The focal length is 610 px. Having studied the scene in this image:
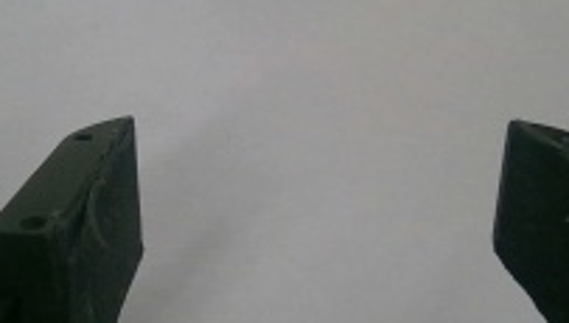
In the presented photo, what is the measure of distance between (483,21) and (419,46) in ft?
0.136

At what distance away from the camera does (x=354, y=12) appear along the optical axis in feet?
0.743

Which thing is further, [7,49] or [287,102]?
[287,102]

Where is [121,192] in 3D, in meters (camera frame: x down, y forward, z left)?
(0.005, 0.095, 0.026)

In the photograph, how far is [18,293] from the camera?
7.1cm

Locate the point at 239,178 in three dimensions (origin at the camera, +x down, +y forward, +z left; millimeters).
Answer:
(5, 175, 13)

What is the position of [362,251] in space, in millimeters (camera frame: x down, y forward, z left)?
(26, 179, -23)

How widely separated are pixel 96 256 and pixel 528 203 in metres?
0.067

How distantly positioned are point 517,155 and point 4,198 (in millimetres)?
115

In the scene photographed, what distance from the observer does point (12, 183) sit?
0.484 ft

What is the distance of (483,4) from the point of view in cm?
26.0

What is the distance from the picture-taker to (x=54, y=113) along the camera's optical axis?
161 mm

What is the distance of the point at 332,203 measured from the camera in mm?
183

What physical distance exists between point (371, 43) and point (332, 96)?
0.033 metres

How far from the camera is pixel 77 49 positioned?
0.173 meters

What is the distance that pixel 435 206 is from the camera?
7.80 inches

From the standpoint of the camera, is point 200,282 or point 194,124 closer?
point 200,282

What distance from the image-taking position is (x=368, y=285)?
175 millimetres

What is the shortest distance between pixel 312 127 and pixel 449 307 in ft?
0.223

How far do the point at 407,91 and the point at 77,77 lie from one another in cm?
11.3

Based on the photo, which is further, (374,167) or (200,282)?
(374,167)
